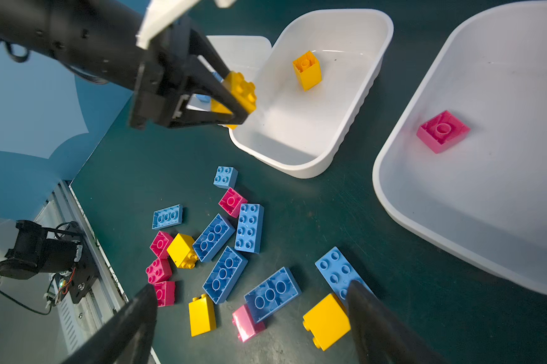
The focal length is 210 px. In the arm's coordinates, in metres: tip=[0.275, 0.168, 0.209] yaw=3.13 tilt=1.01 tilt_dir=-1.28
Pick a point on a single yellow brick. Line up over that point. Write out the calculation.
Single yellow brick: at (306, 70)
Spot straight below the gripper: (315, 290)
Offset right in the picture ≈ 0.037 m (measured in the arm's xy plane; from this camera angle, the point appears left of the landing spot)
Offset up in the picture ≈ 0.289 m
Picture right, in the arm's axes = (cos(yaw), sin(yaw)) = (cos(3.13), sin(3.13)) = (-1.000, 0.012)
Picture up, in the arm's axes = (-sin(yaw), cos(yaw)) = (-0.012, -1.000)
Move = offset right × picture right + offset up × picture up = 0.037 × (-1.000, 0.012) + 0.289 × (-0.012, -1.000) = (-0.040, -0.289) m
Goal = tip + move = (0.275, 0.168) + (-0.040, -0.289) = (0.235, -0.121) m
Length of the move = √((-0.040)² + (-0.289)²) = 0.292 m
Already lined up (within 0.02 m)? 0.292 ≥ 0.02, so no
